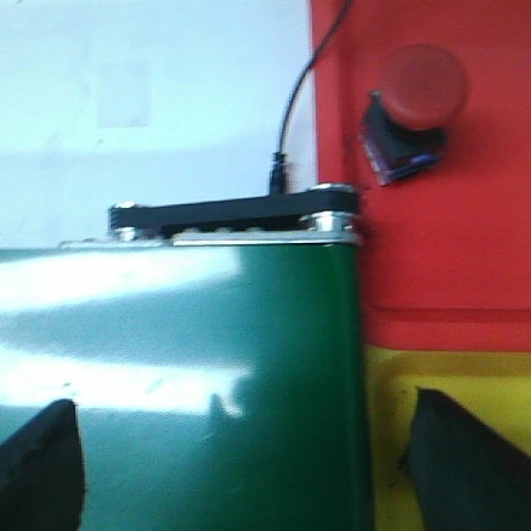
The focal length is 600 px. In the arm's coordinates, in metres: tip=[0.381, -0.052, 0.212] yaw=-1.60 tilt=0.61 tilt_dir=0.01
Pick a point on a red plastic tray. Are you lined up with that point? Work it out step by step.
Red plastic tray: pixel (502, 249)
Going straight down, the gripper lands at: (266, 435)
Error right in the picture ≈ 0.124 m
Error up in the picture ≈ 0.092 m
Picture right, in the arm's axes = (cos(yaw), sin(yaw)) = (cos(-1.60), sin(-1.60)) = (-0.029, -1.000)
Picture up, in the arm's axes = (-sin(yaw), cos(yaw)) = (1.000, -0.029)
Move = error right × picture right + error up × picture up = 0.124 × (-0.029, -1.000) + 0.092 × (1.000, -0.029) = (0.088, -0.127) m
New position = tip + move = (0.381, -0.052) + (0.088, -0.127) = (0.469, -0.179) m
Distance to move = √(0.088² + (-0.127)²) = 0.155 m
Lined up (within 0.02 m)? 0.155 ≥ 0.02, so no
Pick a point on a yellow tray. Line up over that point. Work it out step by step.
Yellow tray: pixel (507, 388)
Going straight down, the gripper lands at: (266, 435)
Error right in the picture ≈ 0.118 m
Error up in the picture ≈ 0.020 m
Picture right, in the arm's axes = (cos(yaw), sin(yaw)) = (cos(-1.60), sin(-1.60)) = (-0.029, -1.000)
Picture up, in the arm's axes = (-sin(yaw), cos(yaw)) = (1.000, -0.029)
Move = error right × picture right + error up × picture up = 0.118 × (-0.029, -1.000) + 0.020 × (1.000, -0.029) = (0.017, -0.119) m
New position = tip + move = (0.381, -0.052) + (0.017, -0.119) = (0.398, -0.171) m
Distance to move = √(0.017² + (-0.119)²) = 0.120 m
Lined up before moving (within 0.02 m)? 0.120 ≥ 0.02, so no
